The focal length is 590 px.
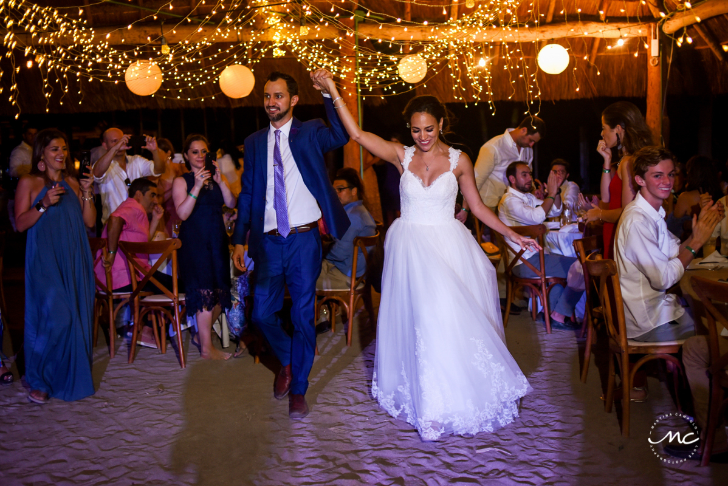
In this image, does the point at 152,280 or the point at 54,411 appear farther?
the point at 152,280

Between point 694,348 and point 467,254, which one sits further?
point 467,254

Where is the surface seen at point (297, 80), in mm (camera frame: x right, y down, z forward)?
(-936, -2287, 8305)

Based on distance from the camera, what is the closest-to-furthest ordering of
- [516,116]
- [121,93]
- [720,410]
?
[720,410] → [121,93] → [516,116]

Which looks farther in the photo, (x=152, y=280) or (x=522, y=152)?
(x=522, y=152)

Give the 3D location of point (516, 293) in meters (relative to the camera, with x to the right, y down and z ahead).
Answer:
(1.35, 0.44, 5.20)

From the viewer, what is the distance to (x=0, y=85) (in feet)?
27.2

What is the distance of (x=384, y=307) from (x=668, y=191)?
1507 mm

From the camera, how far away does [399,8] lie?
7.44 metres

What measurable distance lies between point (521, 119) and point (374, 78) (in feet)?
10.9

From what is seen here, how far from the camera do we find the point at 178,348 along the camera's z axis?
3943mm

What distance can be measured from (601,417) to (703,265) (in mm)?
1719

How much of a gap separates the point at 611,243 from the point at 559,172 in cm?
203

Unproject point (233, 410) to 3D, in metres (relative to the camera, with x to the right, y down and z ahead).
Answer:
(-0.71, 0.92, 3.23)

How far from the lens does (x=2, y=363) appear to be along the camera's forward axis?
3775 millimetres

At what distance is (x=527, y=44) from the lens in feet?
26.3

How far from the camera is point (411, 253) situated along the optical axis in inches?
117

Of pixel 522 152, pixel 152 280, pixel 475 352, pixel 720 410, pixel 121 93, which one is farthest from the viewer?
pixel 121 93

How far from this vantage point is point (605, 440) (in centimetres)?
273

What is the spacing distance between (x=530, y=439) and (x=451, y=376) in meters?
0.46

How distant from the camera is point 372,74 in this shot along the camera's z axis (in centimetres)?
717

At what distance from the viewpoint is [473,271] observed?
3.00 meters

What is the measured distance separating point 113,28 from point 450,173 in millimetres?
5648
